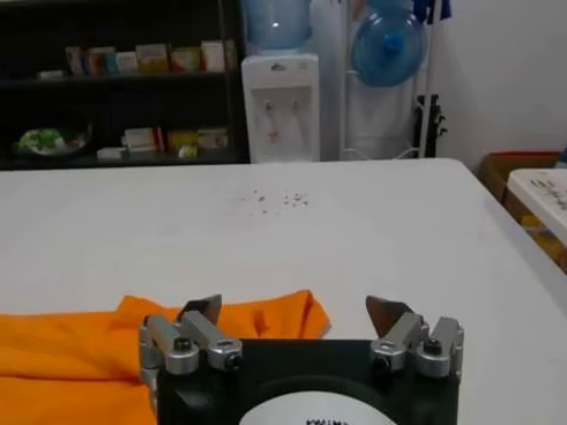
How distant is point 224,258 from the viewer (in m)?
0.454

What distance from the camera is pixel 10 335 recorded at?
0.348m

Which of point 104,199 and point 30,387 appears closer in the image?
point 30,387

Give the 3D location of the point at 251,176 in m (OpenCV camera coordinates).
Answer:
(-0.057, -0.063, 0.670)

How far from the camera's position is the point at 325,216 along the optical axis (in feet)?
1.733

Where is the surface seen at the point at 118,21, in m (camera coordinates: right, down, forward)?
(-0.759, -0.876, 1.739)

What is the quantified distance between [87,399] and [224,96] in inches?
66.76

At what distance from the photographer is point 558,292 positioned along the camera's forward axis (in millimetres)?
366

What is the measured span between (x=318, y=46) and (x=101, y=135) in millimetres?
1186

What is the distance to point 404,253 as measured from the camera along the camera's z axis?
1.442 ft

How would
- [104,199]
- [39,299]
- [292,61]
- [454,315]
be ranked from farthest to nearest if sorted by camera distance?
[292,61] → [104,199] → [39,299] → [454,315]

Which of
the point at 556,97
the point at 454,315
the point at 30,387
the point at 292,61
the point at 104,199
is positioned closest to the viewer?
the point at 30,387

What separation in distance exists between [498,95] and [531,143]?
30.6 centimetres

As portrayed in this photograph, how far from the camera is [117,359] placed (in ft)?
1.020

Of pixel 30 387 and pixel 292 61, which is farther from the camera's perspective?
pixel 292 61

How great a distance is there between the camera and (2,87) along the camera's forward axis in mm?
1654

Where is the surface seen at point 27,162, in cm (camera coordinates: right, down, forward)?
(-124.5, -24.3, 182.2)

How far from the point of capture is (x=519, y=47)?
1660 mm

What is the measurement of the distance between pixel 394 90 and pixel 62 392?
5.830 feet

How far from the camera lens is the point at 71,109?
192.1cm

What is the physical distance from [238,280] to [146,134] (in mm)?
1629

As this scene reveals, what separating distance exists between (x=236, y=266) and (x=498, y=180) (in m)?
1.679

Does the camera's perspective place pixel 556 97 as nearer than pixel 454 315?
No
